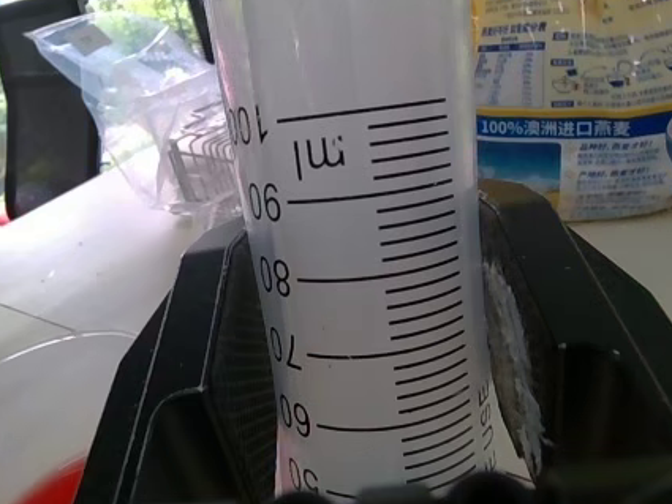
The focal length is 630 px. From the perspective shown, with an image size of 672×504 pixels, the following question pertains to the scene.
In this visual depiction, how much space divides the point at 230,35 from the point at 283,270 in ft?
0.100

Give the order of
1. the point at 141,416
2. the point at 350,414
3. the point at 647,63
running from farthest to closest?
the point at 647,63 → the point at 350,414 → the point at 141,416

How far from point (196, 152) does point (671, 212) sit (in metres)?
0.322

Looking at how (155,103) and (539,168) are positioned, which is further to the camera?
(155,103)

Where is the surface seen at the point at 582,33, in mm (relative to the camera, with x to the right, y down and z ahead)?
(130, -115, 327)

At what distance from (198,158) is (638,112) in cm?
29.2

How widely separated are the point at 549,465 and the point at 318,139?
43 millimetres

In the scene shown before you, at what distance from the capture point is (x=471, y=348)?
8.5 cm

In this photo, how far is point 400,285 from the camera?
0.077 metres

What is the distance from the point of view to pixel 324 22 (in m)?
0.070

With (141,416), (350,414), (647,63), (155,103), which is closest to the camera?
(141,416)

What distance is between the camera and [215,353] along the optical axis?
6.7 centimetres

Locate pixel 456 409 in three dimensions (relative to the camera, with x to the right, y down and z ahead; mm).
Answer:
(16, 21, 86)

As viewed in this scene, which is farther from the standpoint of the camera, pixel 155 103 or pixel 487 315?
pixel 155 103

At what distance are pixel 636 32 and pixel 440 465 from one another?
0.309m

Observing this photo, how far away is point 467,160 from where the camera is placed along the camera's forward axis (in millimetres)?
80

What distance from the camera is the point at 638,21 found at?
0.320m

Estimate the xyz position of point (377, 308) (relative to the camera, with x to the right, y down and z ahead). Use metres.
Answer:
(0.005, 0.007, 0.078)

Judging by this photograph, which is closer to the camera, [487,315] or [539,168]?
[487,315]

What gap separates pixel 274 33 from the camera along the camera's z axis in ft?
0.236

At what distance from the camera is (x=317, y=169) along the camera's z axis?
7.4cm

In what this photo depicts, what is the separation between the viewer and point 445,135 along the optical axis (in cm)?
7.6

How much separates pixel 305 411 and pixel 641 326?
0.140 ft
